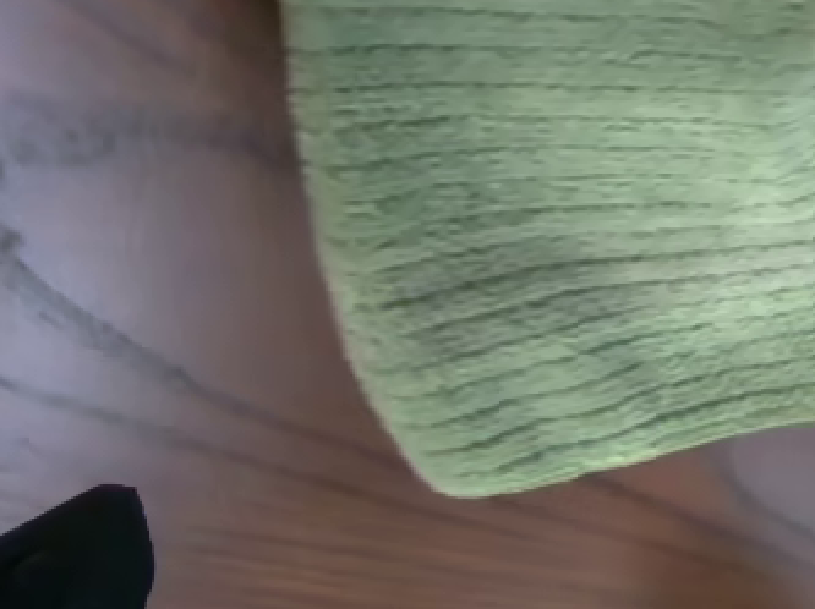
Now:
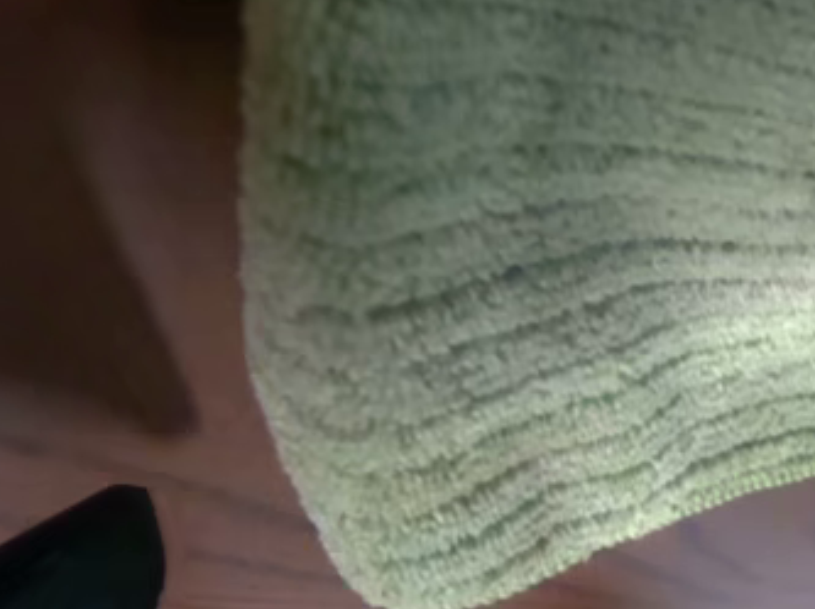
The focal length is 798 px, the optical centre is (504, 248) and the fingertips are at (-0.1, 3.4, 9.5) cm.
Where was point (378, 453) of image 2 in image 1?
[405, 383]
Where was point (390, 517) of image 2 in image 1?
[422, 422]
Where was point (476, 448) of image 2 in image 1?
[468, 386]
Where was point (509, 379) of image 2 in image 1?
[481, 345]
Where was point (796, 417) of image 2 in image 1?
[755, 381]
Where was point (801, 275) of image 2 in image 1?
[707, 272]
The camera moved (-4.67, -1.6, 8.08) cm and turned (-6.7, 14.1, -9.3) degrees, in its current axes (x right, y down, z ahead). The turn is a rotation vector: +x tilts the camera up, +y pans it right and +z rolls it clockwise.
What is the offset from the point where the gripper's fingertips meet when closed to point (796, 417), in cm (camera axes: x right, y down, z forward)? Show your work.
Match in image 1: (755, 381)
Lens distortion: small
Corrected for the turn = (755, 381) rotated by (6.7, -14.1, 9.3) degrees = (534, 304)
Disparity in x = 534 - 796 = -262 px
Pixels from centre = 534 - 504 = 30 px
Depth = (focal length * move right - pixels from centre * move ahead) / disparity = (798 * (-4.67) - 30 * 8.08) / (-262) = (-3726.66 - 242.4) / (-262) = -3969.06 / (-262) = 15.1 cm
Right of the camera = (x - centre x) * depth / focal length = (796 - 504) * 15.1 / 798 = 5.5 cm
Down from the camera = (y - centre y) * depth / focal length = (417 - 248) * 15.1 / 798 = 3.2 cm
From the fingertips = (right, down, depth) - fingertips = (5.5, 3.2, 15.1) - (-0.1, 3.4, 9.5) = (5.6, -0.2, 5.6) cm
Between the fingers? no
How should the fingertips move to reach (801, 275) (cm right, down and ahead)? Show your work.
Match in image 1: (707, 272)
Lens distortion: small
Corrected for the turn = (707, 272) rotated by (6.7, -14.1, 9.3) degrees = (508, 195)
Disparity in x = 508 - 801 = -293 px
Pixels from centre = 508 - 504 = 4 px
Depth = (focal length * move right - pixels from centre * move ahead) / disparity = (798 * (-4.67) - 4 * 8.08) / (-293) = (-3726.66 - 32.32) / (-293) = -3758.98 / (-293) = 12.8 cm
Right of the camera = (x - centre x) * depth / focal length = (801 - 504) * 12.8 / 798 = 4.8 cm
Down from the camera = (y - centre y) * depth / focal length = (275 - 248) * 12.8 / 798 = 0.4 cm
From the fingertips = (right, down, depth) - fingertips = (4.8, 0.4, 12.8) - (-0.1, 3.4, 9.5) = (4.9, -3.0, 3.3) cm
Between the fingers? no
